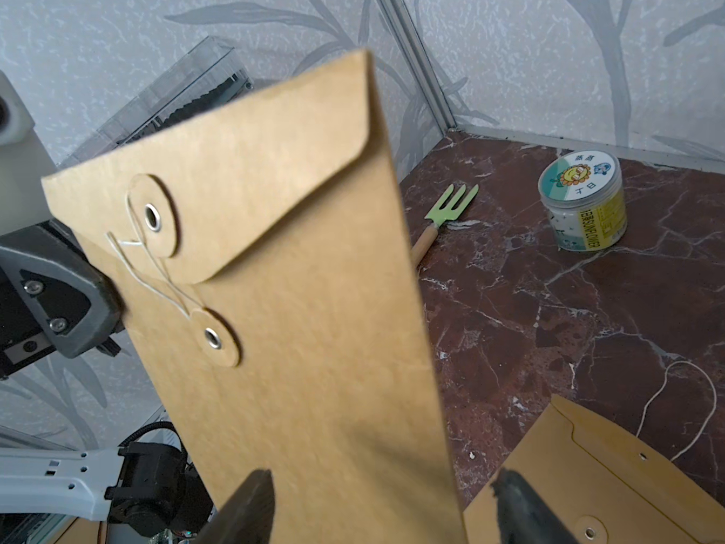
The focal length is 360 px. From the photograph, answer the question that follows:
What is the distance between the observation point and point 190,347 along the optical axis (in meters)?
0.151

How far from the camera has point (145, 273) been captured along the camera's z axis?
143 mm

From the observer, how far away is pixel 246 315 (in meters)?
0.114

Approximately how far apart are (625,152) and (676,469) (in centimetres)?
42.1

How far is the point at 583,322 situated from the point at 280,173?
0.421 metres

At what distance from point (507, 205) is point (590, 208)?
0.594 ft

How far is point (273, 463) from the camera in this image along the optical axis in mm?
146

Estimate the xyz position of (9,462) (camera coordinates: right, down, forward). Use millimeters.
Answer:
(-379, 192, 409)

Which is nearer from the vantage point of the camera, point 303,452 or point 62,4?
point 303,452

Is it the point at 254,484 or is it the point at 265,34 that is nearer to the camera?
the point at 254,484

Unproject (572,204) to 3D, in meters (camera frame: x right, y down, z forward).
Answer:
(0.235, -0.070, 0.397)

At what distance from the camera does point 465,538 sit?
0.096m

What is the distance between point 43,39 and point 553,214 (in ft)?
2.352

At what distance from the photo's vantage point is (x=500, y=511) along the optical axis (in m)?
0.092

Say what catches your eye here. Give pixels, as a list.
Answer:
- string [138,270]

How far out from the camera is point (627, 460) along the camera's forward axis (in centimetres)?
29.7

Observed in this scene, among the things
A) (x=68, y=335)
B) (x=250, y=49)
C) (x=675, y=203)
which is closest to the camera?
(x=68, y=335)

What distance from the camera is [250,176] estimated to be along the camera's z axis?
0.268ft
